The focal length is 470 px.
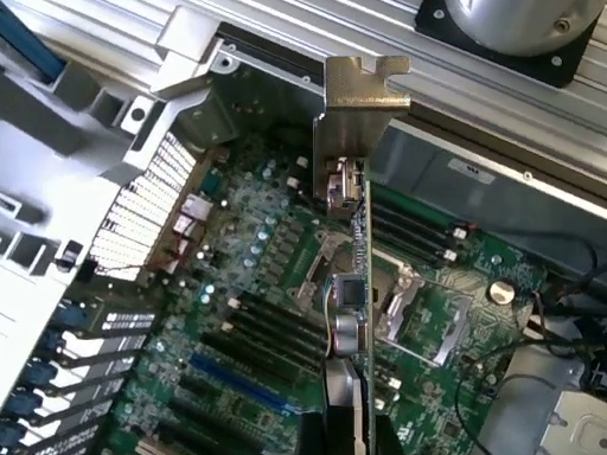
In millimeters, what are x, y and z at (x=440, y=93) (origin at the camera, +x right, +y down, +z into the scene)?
(132, -129, 453)

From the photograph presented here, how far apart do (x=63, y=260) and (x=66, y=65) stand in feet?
0.83

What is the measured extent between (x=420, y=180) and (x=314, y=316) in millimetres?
143

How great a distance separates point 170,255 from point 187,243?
1.8 centimetres

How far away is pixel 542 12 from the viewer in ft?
1.31

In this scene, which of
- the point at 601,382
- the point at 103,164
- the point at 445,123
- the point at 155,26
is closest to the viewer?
the point at 445,123

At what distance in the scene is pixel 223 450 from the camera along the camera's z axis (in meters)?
0.38

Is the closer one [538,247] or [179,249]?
[538,247]

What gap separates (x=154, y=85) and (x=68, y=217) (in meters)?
0.22

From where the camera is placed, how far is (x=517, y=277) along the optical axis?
395 millimetres

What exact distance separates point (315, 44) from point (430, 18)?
0.375 ft

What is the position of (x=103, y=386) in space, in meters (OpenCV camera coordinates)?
(-0.158, 0.127, 0.363)

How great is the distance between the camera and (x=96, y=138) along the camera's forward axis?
462mm

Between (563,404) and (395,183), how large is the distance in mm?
204

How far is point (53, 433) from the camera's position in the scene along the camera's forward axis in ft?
1.04

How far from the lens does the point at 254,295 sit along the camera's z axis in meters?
0.40

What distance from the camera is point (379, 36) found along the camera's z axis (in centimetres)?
46.8

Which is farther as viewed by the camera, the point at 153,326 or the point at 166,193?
the point at 153,326

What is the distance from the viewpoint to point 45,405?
0.30 metres

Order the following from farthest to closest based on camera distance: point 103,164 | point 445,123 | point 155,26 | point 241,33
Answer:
1. point 155,26
2. point 103,164
3. point 241,33
4. point 445,123

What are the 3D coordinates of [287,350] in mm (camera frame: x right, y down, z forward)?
(-14, 104, 392)

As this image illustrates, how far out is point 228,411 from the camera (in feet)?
1.28

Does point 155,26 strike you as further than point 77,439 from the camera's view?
Yes
